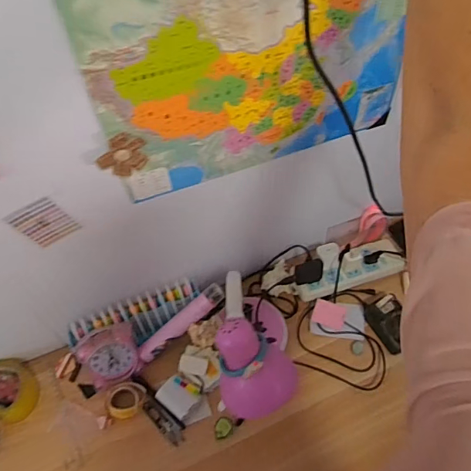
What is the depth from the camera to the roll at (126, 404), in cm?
75.3
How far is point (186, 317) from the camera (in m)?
0.778
